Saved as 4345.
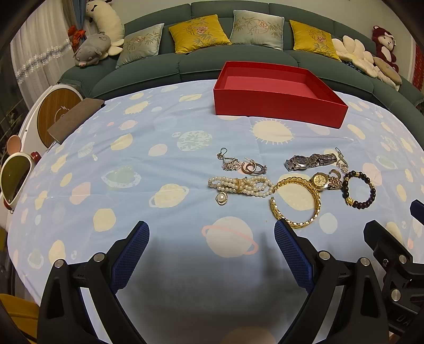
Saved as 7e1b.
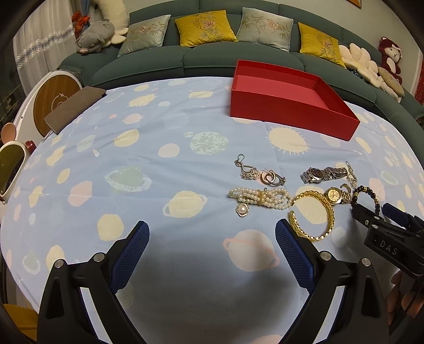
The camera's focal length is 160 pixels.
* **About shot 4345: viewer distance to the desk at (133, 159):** 223 millimeters.
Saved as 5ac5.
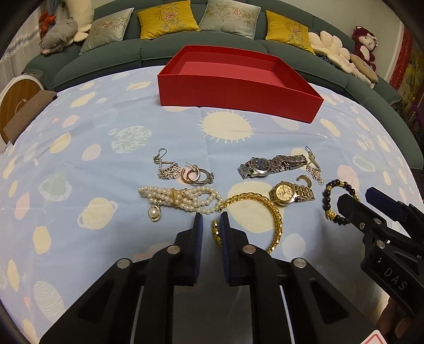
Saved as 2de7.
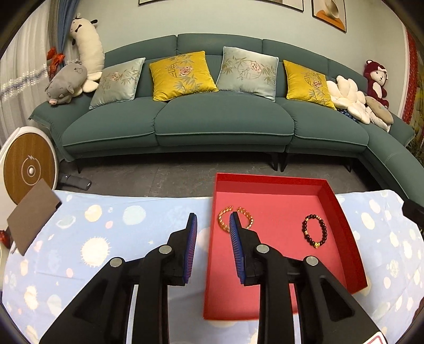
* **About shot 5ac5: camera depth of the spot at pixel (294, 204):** 142 millimeters.
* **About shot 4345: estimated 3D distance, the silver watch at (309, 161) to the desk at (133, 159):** 245 millimeters.
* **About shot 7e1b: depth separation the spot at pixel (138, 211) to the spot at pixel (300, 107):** 52 millimeters.
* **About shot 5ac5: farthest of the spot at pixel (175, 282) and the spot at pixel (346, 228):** The spot at pixel (346, 228).
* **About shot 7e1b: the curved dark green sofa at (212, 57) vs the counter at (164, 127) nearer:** The counter.
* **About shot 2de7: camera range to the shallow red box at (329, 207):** 270 millimeters.
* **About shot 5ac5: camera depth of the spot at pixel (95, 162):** 151 millimeters.
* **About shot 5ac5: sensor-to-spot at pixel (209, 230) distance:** 123 millimeters.
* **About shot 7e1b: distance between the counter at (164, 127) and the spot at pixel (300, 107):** 217 millimeters.
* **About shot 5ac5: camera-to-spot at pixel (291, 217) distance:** 134 millimeters.
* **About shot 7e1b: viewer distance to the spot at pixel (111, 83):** 803 millimeters.
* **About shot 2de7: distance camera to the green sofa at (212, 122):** 724 millimeters.
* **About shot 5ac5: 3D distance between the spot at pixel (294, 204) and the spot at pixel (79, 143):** 272 millimeters.
